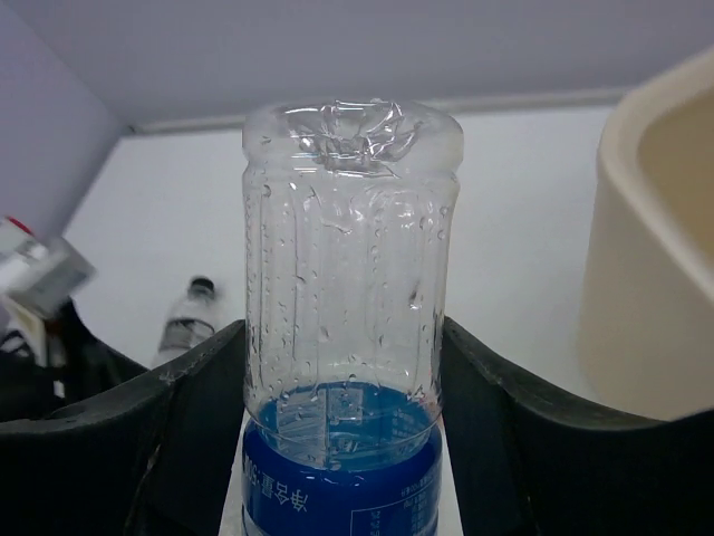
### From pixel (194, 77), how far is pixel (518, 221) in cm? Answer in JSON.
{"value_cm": 54.7}

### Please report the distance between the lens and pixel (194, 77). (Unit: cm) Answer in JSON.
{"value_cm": 69.4}

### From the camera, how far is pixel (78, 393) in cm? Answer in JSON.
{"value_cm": 26.8}

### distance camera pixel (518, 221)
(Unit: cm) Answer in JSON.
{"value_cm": 47.5}

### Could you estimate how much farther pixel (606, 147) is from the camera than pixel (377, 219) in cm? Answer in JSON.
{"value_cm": 5.2}

